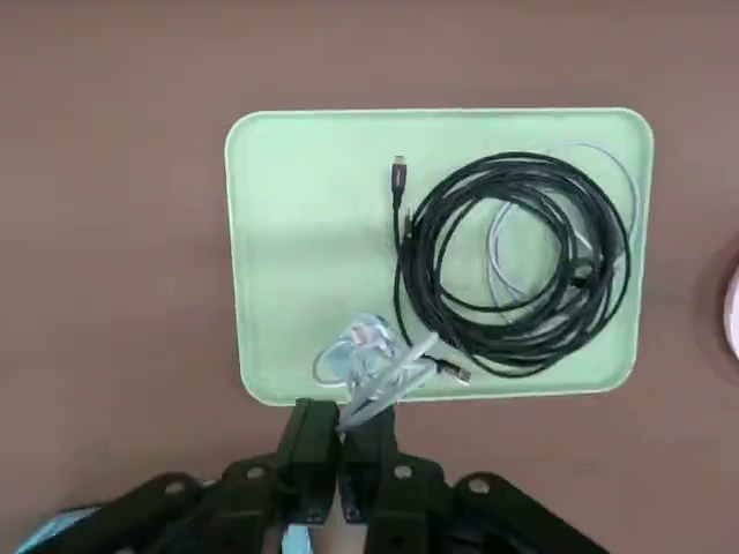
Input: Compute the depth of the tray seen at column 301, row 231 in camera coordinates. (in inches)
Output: 15.9 in
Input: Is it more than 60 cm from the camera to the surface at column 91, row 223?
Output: No
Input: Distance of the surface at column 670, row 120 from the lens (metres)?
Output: 0.406 m
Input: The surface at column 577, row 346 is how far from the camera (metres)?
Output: 0.417 m
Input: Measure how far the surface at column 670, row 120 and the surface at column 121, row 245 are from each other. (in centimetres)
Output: 51.2 cm
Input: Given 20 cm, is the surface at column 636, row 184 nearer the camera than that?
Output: No
